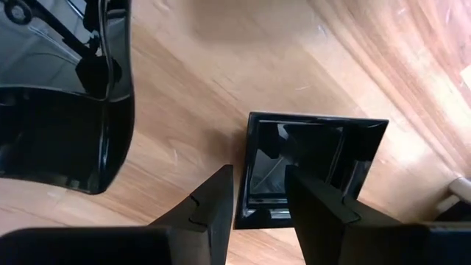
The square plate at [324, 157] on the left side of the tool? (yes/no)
No.

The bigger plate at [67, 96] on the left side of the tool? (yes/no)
Yes.

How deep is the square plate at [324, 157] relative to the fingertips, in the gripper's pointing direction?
Approx. 18 millimetres.

